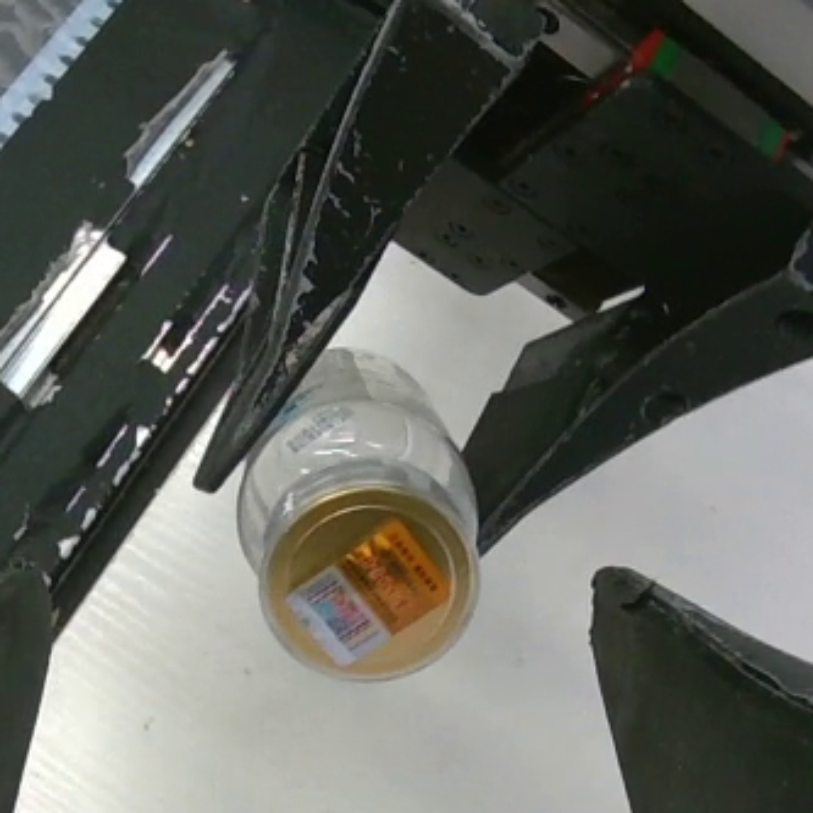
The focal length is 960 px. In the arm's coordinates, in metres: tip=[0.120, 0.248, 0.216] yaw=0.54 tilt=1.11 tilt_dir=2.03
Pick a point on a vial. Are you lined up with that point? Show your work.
Vial: at (357, 489)
Going straight down, the gripper lands at: (304, 597)
Gap right in the picture ~ 0.008 m
Gap up in the picture ~ 0.017 m
Picture right, in the arm's axes = (cos(yaw), sin(yaw)) = (cos(0.54), sin(0.54)) = (0.858, 0.514)
Picture up, in the arm's axes = (-sin(yaw), cos(yaw)) = (-0.514, 0.858)
Move = gap right * picture right + gap up * picture up = 0.008 * (0.858, 0.514) + 0.017 * (-0.514, 0.858) = (-0.002, 0.019) m
Target = tip + move = (0.120, 0.248) + (-0.002, 0.019) = (0.118, 0.267) m
Length of the move = sqrt((-0.002)**2 + 0.019**2) = 0.019 m
Lined up (within 0.02 m)? 0.019 < 0.02, so yes
